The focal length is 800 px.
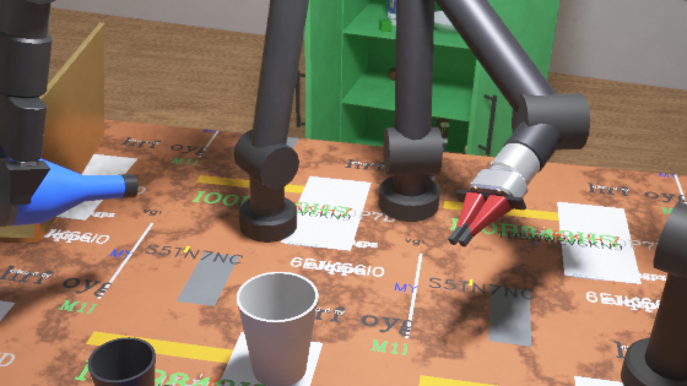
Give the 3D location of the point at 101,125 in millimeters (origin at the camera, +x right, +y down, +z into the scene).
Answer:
(-418, -116, 1388)

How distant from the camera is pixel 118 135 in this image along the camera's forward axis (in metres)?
1.43

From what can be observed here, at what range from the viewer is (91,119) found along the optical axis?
1.32 m

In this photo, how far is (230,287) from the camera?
1056mm

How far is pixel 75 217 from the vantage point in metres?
1.20

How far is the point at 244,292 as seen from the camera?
0.89 m

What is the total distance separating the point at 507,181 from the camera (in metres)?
0.92

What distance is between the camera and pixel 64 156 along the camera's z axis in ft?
3.91

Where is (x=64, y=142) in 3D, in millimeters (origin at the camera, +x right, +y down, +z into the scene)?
(-410, -74, 1182)

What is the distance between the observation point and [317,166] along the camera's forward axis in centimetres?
134.9

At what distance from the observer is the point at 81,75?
1.22 meters

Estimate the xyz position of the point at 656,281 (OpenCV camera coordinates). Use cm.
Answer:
(42.5, 12.0, 108.4)
